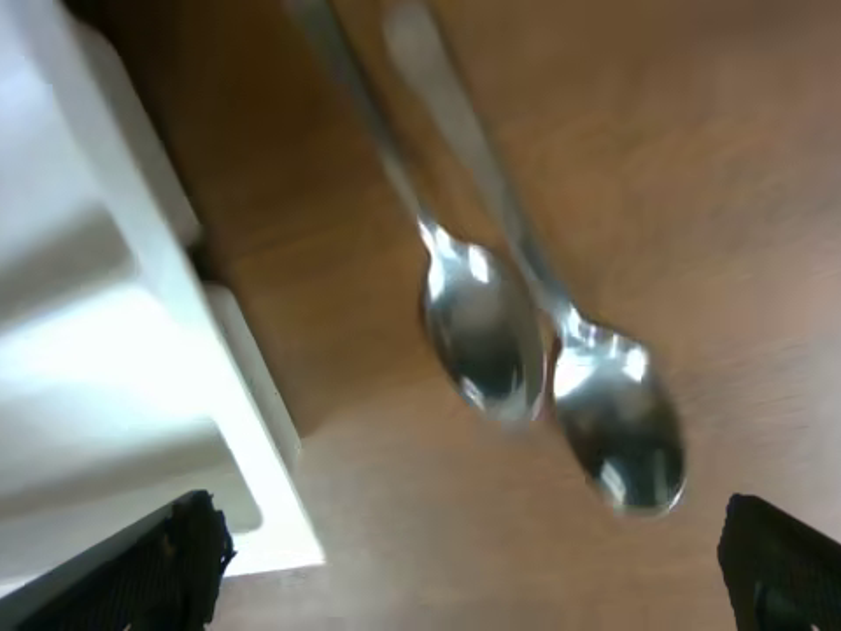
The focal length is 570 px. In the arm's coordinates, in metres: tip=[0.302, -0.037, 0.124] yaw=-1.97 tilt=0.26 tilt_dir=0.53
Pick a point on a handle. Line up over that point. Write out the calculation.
Handle: pixel (416, 46)
Spot straight below the gripper: (543, 313)
Error right in the picture ≈ -0.048 m
Error up in the picture ≈ 0.097 m
Picture right, in the arm's axes = (cos(yaw), sin(yaw)) = (cos(-1.97), sin(-1.97)) = (-0.389, -0.921)
Picture up, in the arm's axes = (-sin(yaw), cos(yaw)) = (0.921, -0.389)
Move = error right × picture right + error up × picture up = -0.048 × (-0.389, -0.921) + 0.097 × (0.921, -0.389) = (0.108, 0.006) m
Goal = tip + move = (0.302, -0.037) + (0.108, 0.006) = (0.410, -0.031) m
Distance to move = √(0.108² + 0.006²) = 0.108 m
Lined up before moving (within 0.02 m)? 0.108 ≥ 0.02, so no
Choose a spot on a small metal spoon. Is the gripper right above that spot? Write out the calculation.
Small metal spoon: pixel (615, 411)
Spot straight below the gripper: (543, 313)
Error right in the picture ≈ 0.030 m
Error up in the picture ≈ -0.038 m
Picture right, in the arm's axes = (cos(yaw), sin(yaw)) = (cos(-1.97), sin(-1.97)) = (-0.389, -0.921)
Picture up, in the arm's axes = (-sin(yaw), cos(yaw)) = (0.921, -0.389)
Move = error right × picture right + error up × picture up = 0.030 × (-0.389, -0.921) + (-0.038) × (0.921, -0.389) = (-0.047, -0.013) m
Goal = tip + move = (0.302, -0.037) + (-0.047, -0.013) = (0.255, -0.050) m
Distance to move = √((-0.047)² + (-0.013)²) = 0.049 m
Lined up (within 0.02 m)? 0.049 ≥ 0.02, so no
